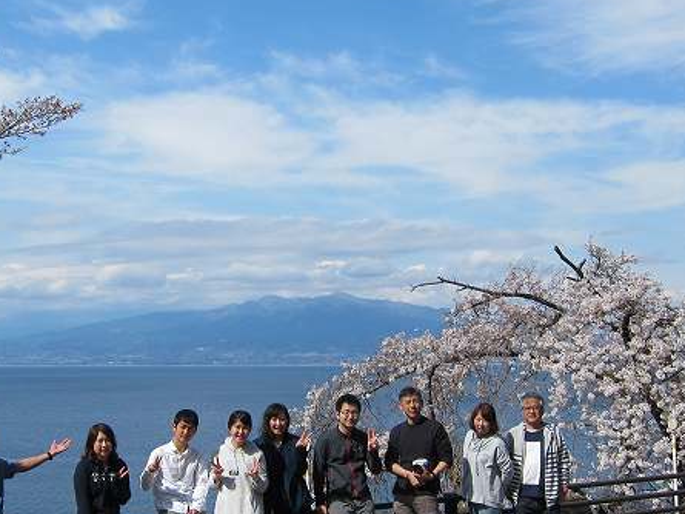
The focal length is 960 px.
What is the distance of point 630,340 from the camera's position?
55.1ft

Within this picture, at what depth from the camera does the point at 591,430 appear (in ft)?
55.6

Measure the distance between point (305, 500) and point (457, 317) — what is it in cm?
1040

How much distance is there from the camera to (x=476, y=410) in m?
9.31

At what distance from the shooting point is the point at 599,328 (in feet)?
55.6

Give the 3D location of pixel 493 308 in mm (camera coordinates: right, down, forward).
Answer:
(2902, 994, 18569)

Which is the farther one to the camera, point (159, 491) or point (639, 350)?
point (639, 350)

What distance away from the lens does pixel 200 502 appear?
822 cm

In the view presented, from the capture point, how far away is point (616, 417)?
16.5 metres

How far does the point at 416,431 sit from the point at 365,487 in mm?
741

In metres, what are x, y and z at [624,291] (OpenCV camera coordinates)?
(4.85, 0.60, 16.65)

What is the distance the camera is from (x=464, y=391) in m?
19.0

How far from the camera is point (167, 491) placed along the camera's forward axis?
8322mm

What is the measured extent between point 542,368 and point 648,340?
1.88 meters

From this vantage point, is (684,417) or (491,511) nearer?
(491,511)

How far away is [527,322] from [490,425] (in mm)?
9344

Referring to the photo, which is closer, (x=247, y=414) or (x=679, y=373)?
(x=247, y=414)

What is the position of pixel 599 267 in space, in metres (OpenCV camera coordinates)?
(4.87, 0.19, 18.32)

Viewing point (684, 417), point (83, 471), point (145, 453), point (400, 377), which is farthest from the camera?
point (145, 453)

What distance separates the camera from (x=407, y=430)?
30.1 ft

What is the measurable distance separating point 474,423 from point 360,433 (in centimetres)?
114

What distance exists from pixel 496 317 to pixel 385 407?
17.6ft

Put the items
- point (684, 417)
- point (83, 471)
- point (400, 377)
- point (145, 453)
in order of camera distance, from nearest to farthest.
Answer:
point (83, 471) < point (684, 417) < point (400, 377) < point (145, 453)
